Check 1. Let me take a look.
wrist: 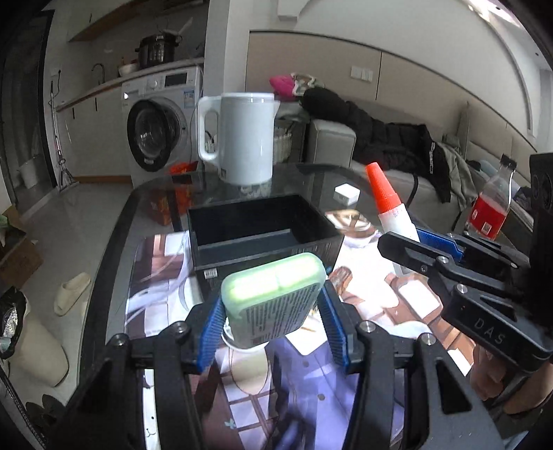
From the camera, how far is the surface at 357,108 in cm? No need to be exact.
109 cm

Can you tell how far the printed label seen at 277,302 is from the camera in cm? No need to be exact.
10 cm

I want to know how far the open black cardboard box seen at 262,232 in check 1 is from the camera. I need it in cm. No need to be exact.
34 cm

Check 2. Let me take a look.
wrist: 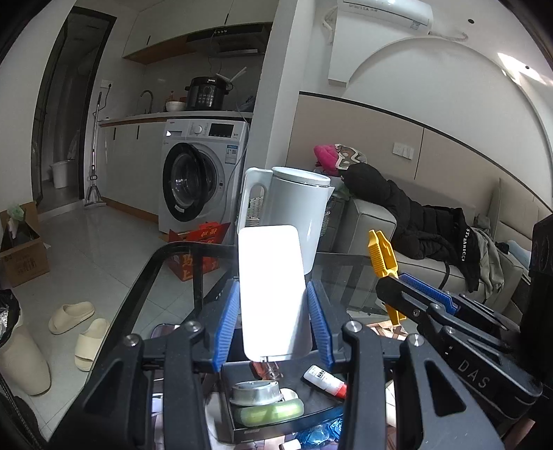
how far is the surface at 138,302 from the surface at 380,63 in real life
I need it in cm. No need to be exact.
204 cm

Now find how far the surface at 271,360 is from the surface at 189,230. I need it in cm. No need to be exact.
130 cm

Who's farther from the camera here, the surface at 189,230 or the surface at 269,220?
the surface at 189,230

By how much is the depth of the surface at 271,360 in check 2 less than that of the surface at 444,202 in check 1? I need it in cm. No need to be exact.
88 cm

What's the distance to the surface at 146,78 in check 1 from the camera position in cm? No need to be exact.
91 cm

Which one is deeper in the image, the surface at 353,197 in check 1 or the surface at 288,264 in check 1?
the surface at 353,197 in check 1

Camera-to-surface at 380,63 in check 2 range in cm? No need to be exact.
123 cm

